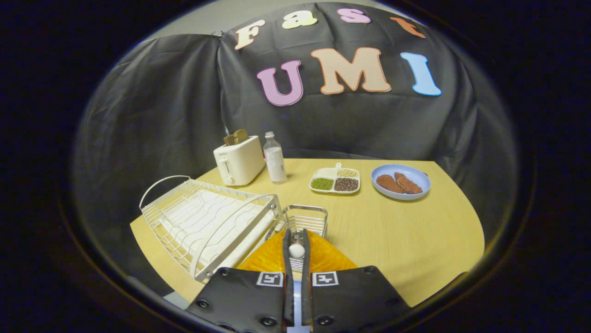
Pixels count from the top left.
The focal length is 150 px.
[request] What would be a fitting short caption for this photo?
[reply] Gripper facing a breakfast table
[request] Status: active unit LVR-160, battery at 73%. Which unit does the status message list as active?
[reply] LVR-160
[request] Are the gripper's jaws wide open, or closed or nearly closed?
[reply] Closed or nearly closed
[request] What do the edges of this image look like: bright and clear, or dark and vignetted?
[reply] Dark and vignetted
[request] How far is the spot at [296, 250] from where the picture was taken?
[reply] Its depth is about 10.2 centimeters.
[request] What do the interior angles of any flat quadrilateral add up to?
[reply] They add up to 360 degrees.
